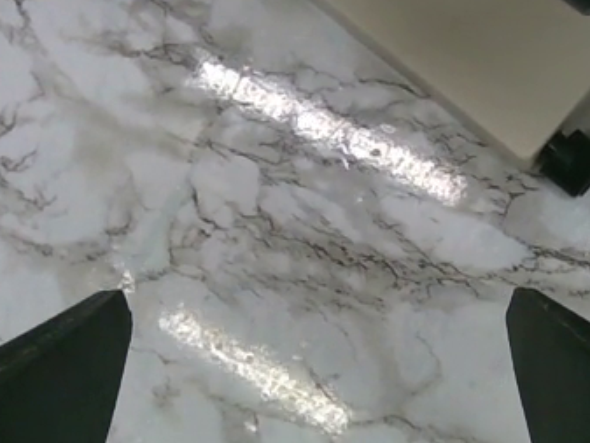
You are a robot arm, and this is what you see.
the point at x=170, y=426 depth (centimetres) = 37.4
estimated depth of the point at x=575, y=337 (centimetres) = 10.8
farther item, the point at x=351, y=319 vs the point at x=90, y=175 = point at x=90, y=175
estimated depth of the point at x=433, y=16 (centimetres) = 31.8
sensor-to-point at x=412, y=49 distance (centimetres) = 32.0
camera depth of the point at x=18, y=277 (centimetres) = 41.4
